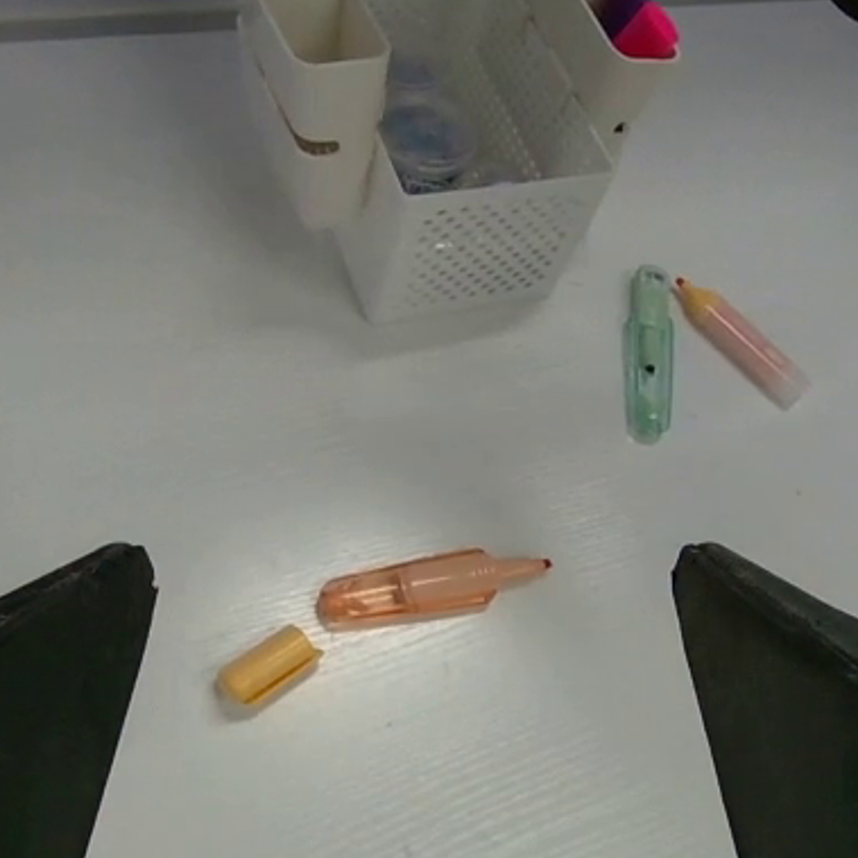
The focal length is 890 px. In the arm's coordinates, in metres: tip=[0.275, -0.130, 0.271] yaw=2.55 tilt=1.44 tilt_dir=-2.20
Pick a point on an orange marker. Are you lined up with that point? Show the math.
Orange marker: pixel (422, 585)
Where the gripper would land if lowered vertically: (297, 818)
Offset right in the picture ≈ 0.049 m
Offset up in the picture ≈ 0.101 m
Picture right, in the arm's axes = (cos(yaw), sin(yaw)) = (cos(2.55), sin(2.55)) = (-0.830, 0.558)
Picture up, in the arm's axes = (-sin(yaw), cos(yaw)) = (-0.558, -0.830)
Move = offset right × picture right + offset up × picture up = 0.049 × (-0.830, 0.558) + 0.101 × (-0.558, -0.830) = (-0.097, -0.056) m
Goal = tip + move = (0.275, -0.130) + (-0.097, -0.056) = (0.178, -0.186) m
Distance to move = √((-0.097)² + (-0.056)²) = 0.112 m
Lined up (within 0.02 m)? 0.112 ≥ 0.02, so no
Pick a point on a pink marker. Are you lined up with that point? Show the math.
Pink marker: pixel (639, 26)
Where the gripper would land if lowered vertically: (297, 818)
Offset right in the picture ≈ 0.135 m
Offset up in the picture ≈ 0.362 m
Picture right, in the arm's axes = (cos(yaw), sin(yaw)) = (cos(2.55), sin(2.55)) = (-0.830, 0.558)
Picture up, in the arm's axes = (-sin(yaw), cos(yaw)) = (-0.558, -0.830)
Move = offset right × picture right + offset up × picture up = 0.135 × (-0.830, 0.558) + 0.362 × (-0.558, -0.830) = (-0.314, -0.225) m
Goal = tip + move = (0.275, -0.130) + (-0.314, -0.225) = (-0.039, -0.355) m
Distance to move = √((-0.314)² + (-0.225)²) = 0.386 m
Lined up (within 0.02 m)? 0.386 ≥ 0.02, so no
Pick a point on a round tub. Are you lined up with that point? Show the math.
Round tub: pixel (426, 136)
Where the gripper would land if lowered vertically: (297, 818)
Offset right in the picture ≈ 0.041 m
Offset up in the picture ≈ 0.358 m
Picture right, in the arm's axes = (cos(yaw), sin(yaw)) = (cos(2.55), sin(2.55)) = (-0.830, 0.558)
Picture up, in the arm's axes = (-sin(yaw), cos(yaw)) = (-0.558, -0.830)
Move = offset right × picture right + offset up × picture up = 0.041 × (-0.830, 0.558) + 0.358 × (-0.558, -0.830) = (-0.234, -0.274) m
Goal = tip + move = (0.275, -0.130) + (-0.234, -0.274) = (0.041, -0.404) m
Distance to move = √((-0.234)² + (-0.274)²) = 0.360 m
Lined up (within 0.02 m)? 0.360 ≥ 0.02, so no
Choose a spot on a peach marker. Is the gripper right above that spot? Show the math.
Peach marker: pixel (739, 340)
Where the gripper would land if lowered vertically: (297, 818)
Offset right in the picture ≈ 0.243 m
Offset up in the picture ≈ 0.277 m
Picture right, in the arm's axes = (cos(yaw), sin(yaw)) = (cos(2.55), sin(2.55)) = (-0.830, 0.558)
Picture up, in the arm's axes = (-sin(yaw), cos(yaw)) = (-0.558, -0.830)
Move = offset right × picture right + offset up × picture up = 0.243 × (-0.830, 0.558) + 0.277 × (-0.558, -0.830) = (-0.356, -0.094) m
Goal = tip + move = (0.275, -0.130) + (-0.356, -0.094) = (-0.081, -0.224) m
Distance to move = √((-0.356)² + (-0.094)²) = 0.368 m
Lined up (within 0.02 m)? 0.368 ≥ 0.02, so no
